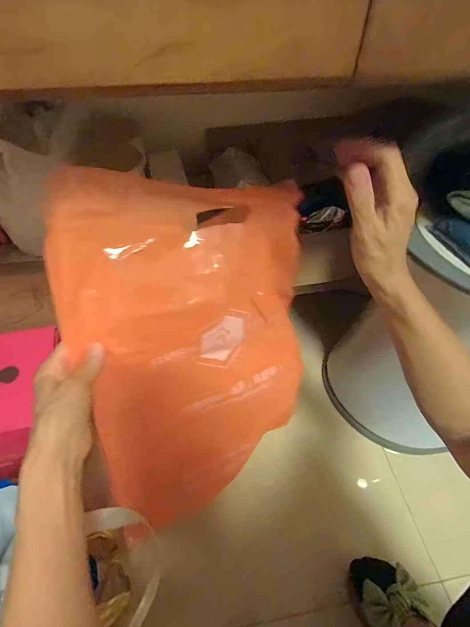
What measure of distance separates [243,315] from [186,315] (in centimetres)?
8.6

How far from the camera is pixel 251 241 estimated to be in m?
0.39

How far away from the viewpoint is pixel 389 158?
0.956 ft

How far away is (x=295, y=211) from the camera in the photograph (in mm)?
427

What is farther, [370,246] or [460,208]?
[460,208]

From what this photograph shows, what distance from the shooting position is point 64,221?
314 mm

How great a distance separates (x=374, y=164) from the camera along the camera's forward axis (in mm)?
296

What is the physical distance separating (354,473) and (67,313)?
64.5 centimetres

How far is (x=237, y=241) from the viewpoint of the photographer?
38.6 centimetres

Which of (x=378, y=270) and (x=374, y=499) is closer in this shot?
(x=378, y=270)

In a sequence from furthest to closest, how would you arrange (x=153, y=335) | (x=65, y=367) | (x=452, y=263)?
(x=452, y=263)
(x=153, y=335)
(x=65, y=367)

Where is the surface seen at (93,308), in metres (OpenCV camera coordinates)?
(-0.140, -0.005, 0.353)

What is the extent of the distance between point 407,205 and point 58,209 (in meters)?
0.30

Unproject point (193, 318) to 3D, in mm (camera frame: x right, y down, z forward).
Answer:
(-47, 5, 405)

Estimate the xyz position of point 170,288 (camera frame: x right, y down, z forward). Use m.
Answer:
(-0.068, -0.027, 0.378)

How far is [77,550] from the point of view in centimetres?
28.8

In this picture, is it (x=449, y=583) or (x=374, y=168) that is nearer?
(x=374, y=168)

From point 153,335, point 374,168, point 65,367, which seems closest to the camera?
point 374,168

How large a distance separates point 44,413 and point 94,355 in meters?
0.07

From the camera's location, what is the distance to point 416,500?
2.123 feet

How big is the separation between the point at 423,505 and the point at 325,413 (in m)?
0.23

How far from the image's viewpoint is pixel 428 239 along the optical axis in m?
0.48

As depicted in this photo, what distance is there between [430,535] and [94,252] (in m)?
0.70
